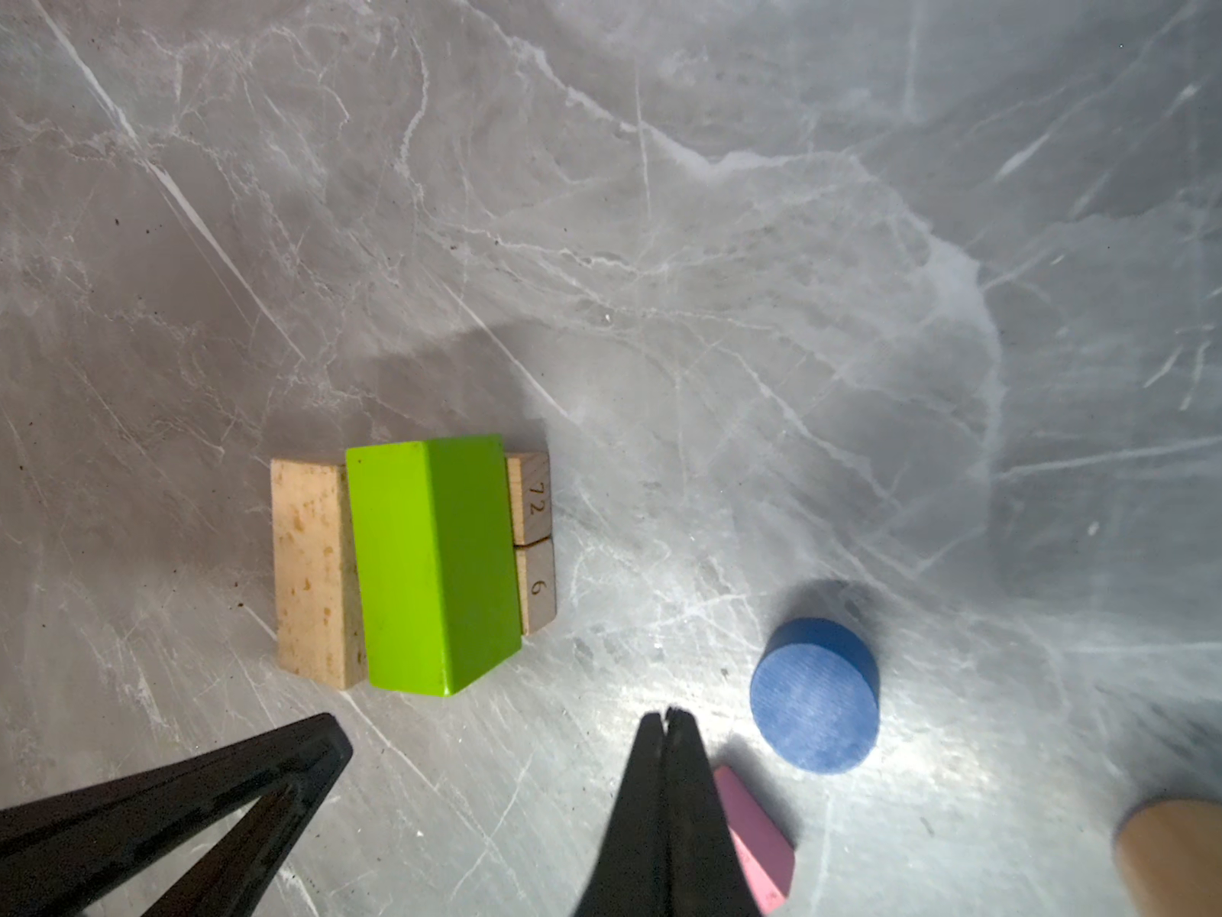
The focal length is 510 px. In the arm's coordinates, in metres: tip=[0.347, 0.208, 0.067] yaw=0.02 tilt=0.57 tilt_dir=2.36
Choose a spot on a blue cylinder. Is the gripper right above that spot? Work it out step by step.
Blue cylinder: at (816, 694)
Where the gripper would land: (741, 625)
Offset right in the image ≈ 0.023 m
Offset up in the image ≈ -0.007 m
Image right, in the arm's axes = (cos(yaw), sin(yaw)) = (cos(0.02), sin(0.02)) = (1.000, 0.020)
Image up, in the arm's axes = (-sin(yaw), cos(yaw)) = (-0.020, 1.000)
Move = offset right × image right + offset up × image up = 0.023 × (1.000, 0.020) + (-0.007) × (-0.020, 1.000) = (0.023, -0.007) m
Goal = tip + move = (0.347, 0.208) + (0.023, -0.007) = (0.370, 0.201) m
Length of the move = √(0.023² + (-0.007)²) = 0.024 m
Lined up (within 0.02 m)? 0.024 ≥ 0.02, so no
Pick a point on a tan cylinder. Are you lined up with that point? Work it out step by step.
Tan cylinder: at (1211, 858)
Where the gripper would land: (741, 625)
Offset right in the image ≈ 0.094 m
Offset up in the image ≈ -0.022 m
Image right, in the arm's axes = (cos(yaw), sin(yaw)) = (cos(0.02), sin(0.02)) = (1.000, 0.020)
Image up, in the arm's axes = (-sin(yaw), cos(yaw)) = (-0.020, 1.000)
Move = offset right × image right + offset up × image up = 0.094 × (1.000, 0.020) + (-0.022) × (-0.020, 1.000) = (0.094, -0.020) m
Goal = tip + move = (0.347, 0.208) + (0.094, -0.020) = (0.441, 0.188) m
Length of the move = √(0.094² + (-0.020)²) = 0.096 m
Lined up (within 0.02 m)? 0.096 ≥ 0.02, so no
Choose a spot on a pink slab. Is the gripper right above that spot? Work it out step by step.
Pink slab: at (757, 841)
Where the gripper would land: (741, 625)
Offset right in the image ≈ 0.008 m
Offset up in the image ≈ -0.050 m
Image right, in the arm's axes = (cos(yaw), sin(yaw)) = (cos(0.02), sin(0.02)) = (1.000, 0.020)
Image up, in the arm's axes = (-sin(yaw), cos(yaw)) = (-0.020, 1.000)
Move = offset right × image right + offset up × image up = 0.008 × (1.000, 0.020) + (-0.050) × (-0.020, 1.000) = (0.009, -0.050) m
Goal = tip + move = (0.347, 0.208) + (0.009, -0.050) = (0.356, 0.158) m
Length of the move = √(0.009² + (-0.050)²) = 0.051 m
Lined up (within 0.02 m)? 0.051 ≥ 0.02, so no
